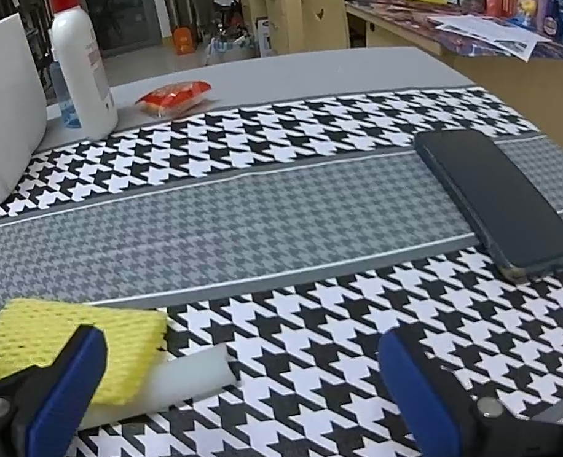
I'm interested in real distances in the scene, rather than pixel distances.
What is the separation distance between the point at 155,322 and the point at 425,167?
0.768 feet

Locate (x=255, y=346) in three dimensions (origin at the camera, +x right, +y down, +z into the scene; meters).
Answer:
(-0.012, 0.060, 0.184)

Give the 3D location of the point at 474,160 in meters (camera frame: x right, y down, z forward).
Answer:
(0.157, -0.054, 0.272)

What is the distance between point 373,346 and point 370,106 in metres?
0.272

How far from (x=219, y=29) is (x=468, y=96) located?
109.94 inches

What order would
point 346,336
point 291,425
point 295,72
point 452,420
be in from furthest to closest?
point 295,72
point 346,336
point 291,425
point 452,420

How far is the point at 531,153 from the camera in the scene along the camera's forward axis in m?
0.306

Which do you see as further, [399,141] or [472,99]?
[472,99]

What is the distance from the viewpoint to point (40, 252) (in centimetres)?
24.2

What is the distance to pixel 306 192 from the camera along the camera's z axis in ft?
0.897

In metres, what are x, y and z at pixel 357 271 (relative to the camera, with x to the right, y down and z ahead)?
(0.045, 0.025, 0.217)

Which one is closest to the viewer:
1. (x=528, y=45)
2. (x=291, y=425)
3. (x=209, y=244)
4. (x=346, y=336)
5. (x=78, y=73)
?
(x=291, y=425)

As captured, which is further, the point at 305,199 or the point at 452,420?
the point at 305,199

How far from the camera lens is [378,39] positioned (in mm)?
833

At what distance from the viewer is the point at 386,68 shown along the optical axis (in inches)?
18.12

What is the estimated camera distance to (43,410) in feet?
0.217

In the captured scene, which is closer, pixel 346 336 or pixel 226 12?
pixel 346 336

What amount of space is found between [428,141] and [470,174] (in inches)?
1.99

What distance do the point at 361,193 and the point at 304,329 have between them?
0.392 feet

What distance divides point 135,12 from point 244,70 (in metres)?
3.617

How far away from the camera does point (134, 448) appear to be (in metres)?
0.143

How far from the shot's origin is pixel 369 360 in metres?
0.175

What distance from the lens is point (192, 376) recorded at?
6.32 inches
